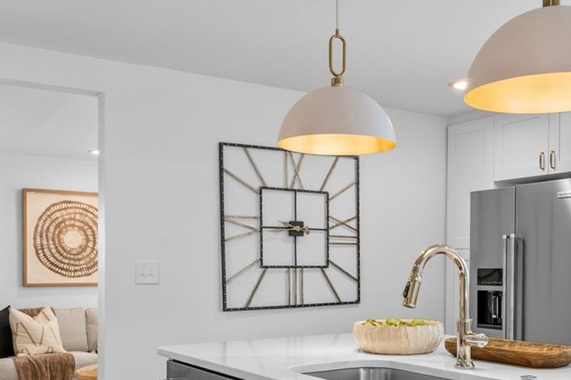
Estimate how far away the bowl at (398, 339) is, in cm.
259.1
